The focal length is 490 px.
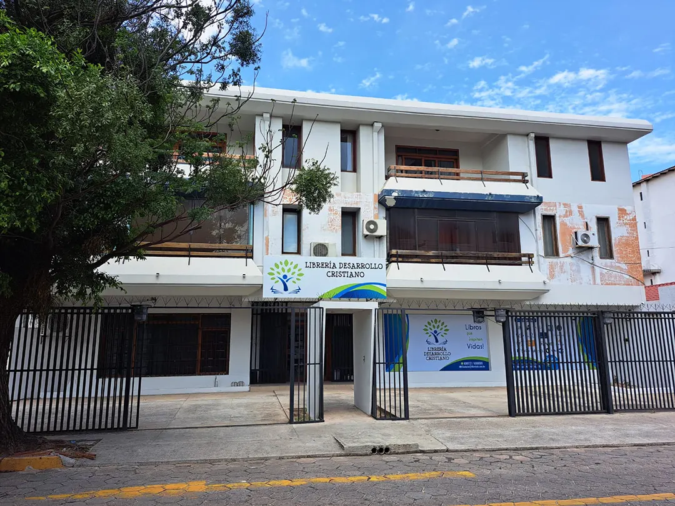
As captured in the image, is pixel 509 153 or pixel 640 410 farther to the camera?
pixel 509 153

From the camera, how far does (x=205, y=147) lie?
30.5ft

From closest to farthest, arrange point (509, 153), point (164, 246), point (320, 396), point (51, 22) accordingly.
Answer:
point (51, 22) < point (320, 396) < point (164, 246) < point (509, 153)

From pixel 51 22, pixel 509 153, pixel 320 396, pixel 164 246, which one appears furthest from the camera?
pixel 509 153

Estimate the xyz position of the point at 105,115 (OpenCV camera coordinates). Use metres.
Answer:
(-2.86, -1.69, 6.00)

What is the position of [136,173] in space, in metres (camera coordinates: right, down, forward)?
(-3.02, -1.20, 7.32)

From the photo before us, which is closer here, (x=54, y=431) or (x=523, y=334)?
(x=54, y=431)

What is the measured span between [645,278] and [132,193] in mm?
27993

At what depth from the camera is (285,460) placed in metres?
7.24

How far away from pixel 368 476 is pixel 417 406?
6.15 meters

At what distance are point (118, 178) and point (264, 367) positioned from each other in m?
10.4

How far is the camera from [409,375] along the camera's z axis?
1653cm

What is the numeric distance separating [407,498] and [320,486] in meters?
1.11

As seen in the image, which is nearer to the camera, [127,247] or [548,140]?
[127,247]

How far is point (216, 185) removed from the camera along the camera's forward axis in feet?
30.5

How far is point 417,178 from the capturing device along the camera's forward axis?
1712 cm

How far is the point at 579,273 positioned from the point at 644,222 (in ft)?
41.0

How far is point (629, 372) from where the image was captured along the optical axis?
11.3 metres

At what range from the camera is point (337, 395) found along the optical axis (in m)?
13.9

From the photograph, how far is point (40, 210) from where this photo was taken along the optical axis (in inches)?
247

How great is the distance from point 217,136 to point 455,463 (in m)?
7.45

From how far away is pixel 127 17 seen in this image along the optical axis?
334 inches

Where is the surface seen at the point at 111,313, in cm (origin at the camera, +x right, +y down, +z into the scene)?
(-432, 115, 930)
